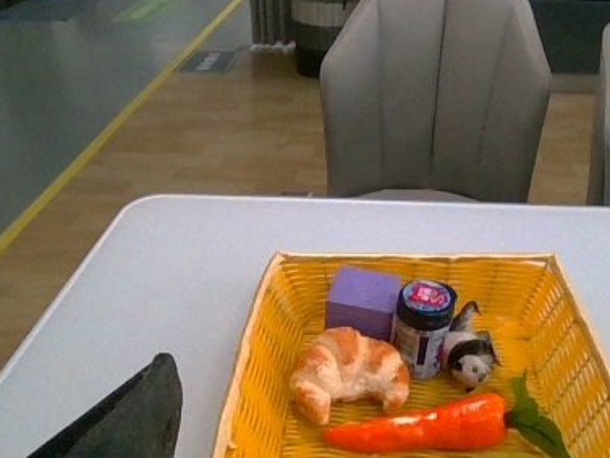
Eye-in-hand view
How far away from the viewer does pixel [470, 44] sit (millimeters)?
around 1115 millimeters

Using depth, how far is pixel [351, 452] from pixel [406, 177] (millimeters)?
around 858 millimeters

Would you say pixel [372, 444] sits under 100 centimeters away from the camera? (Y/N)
Y

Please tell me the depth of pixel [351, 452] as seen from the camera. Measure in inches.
around 19 inches

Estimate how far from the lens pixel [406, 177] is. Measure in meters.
around 1.28 meters

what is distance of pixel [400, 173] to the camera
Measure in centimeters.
around 128 centimeters

